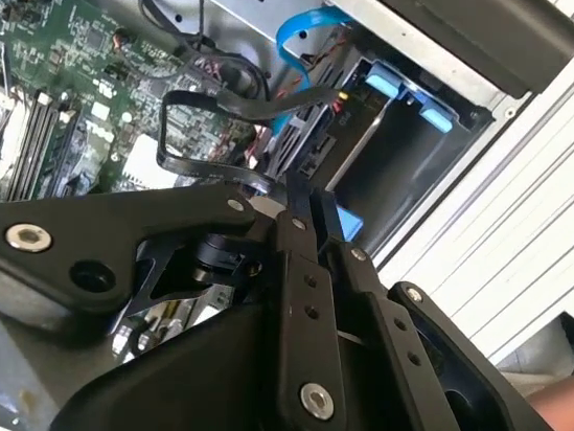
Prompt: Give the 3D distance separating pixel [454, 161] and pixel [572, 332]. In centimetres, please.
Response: They're about 70.4 centimetres apart.

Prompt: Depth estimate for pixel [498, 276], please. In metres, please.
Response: 0.429 metres, roughly.

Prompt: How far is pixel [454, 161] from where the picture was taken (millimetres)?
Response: Estimated at 208 millimetres.

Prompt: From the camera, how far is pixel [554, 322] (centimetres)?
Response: I'd say 71.9 centimetres.

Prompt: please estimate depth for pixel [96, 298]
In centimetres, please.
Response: Its depth is about 6.7 centimetres.

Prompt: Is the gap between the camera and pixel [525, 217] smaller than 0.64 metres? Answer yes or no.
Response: yes

